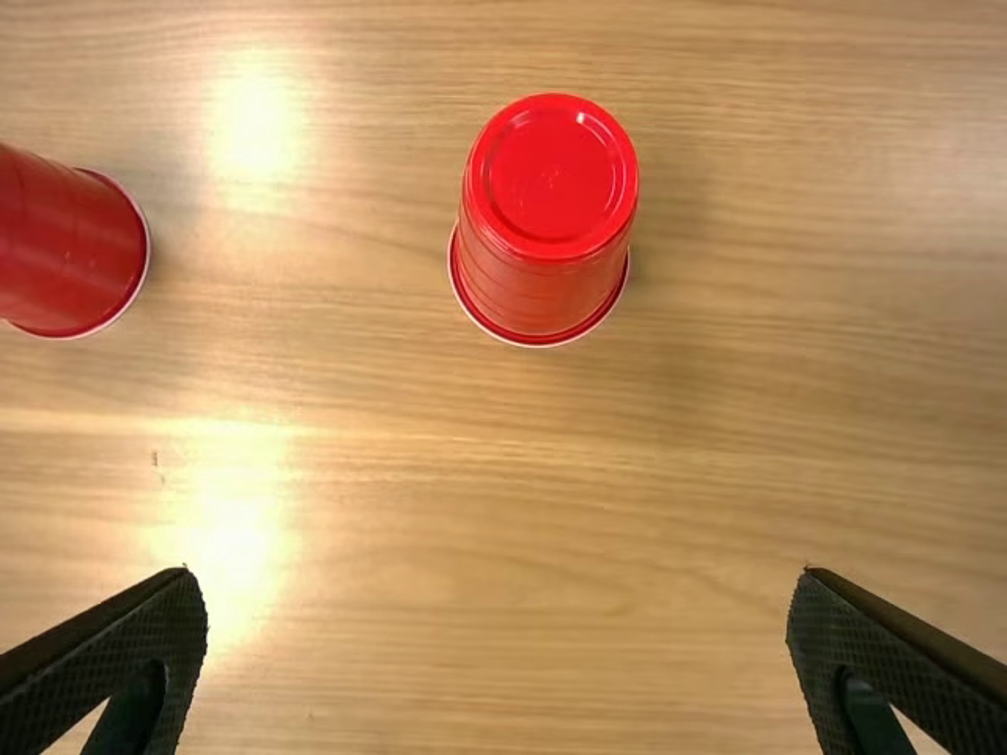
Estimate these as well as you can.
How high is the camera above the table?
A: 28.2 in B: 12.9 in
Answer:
B
